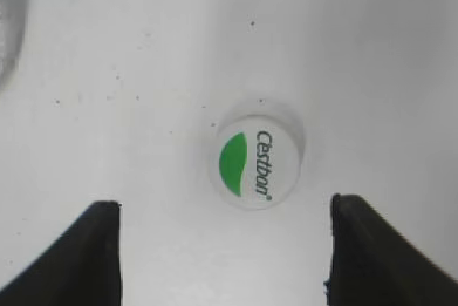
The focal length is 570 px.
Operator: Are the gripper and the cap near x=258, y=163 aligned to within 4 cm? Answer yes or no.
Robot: yes
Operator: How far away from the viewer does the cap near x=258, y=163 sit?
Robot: Roughly 18.7 cm.
